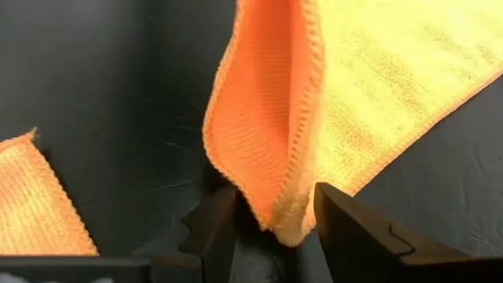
(1) Would it be wrong to say the part of the orange towel seen at (359, 57) is in the left half of the picture?
A. no
B. yes
Solution: B. yes
(2) Suppose the image is mirrored so that its left and right trade places. Is the orange towel seen at (359, 57) then on the left or right side?
A. left
B. right
Solution: A. left
